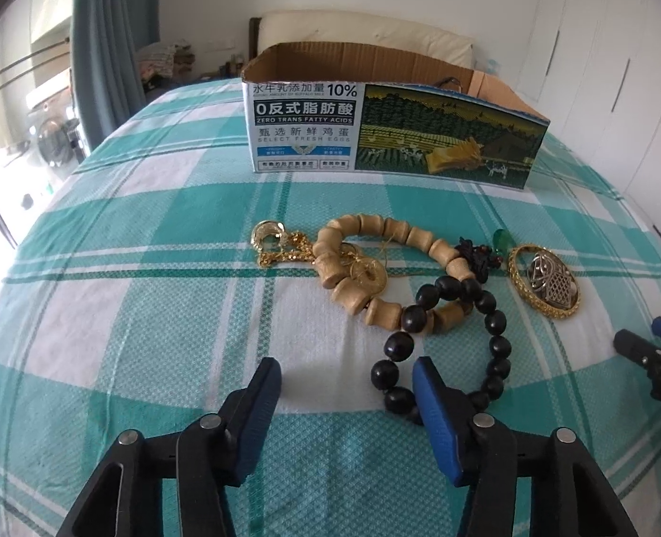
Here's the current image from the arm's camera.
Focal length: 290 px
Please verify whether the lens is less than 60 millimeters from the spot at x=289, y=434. no
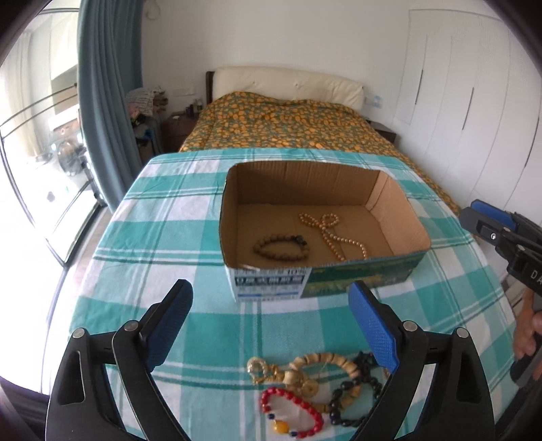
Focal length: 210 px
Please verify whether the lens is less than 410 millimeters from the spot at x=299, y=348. yes
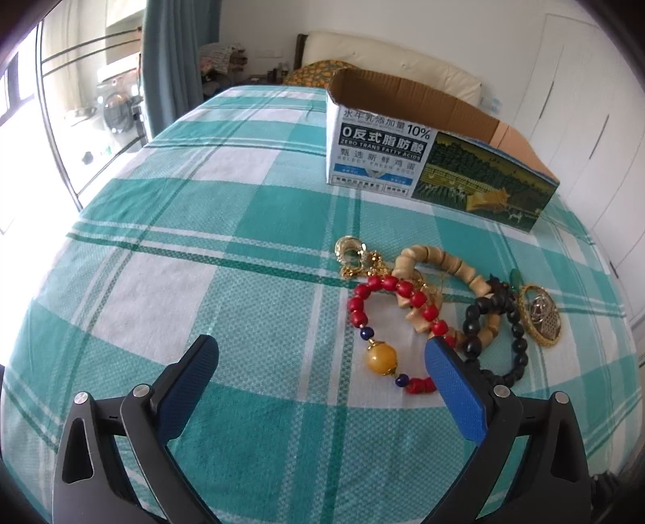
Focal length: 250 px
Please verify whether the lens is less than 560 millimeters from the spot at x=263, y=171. yes
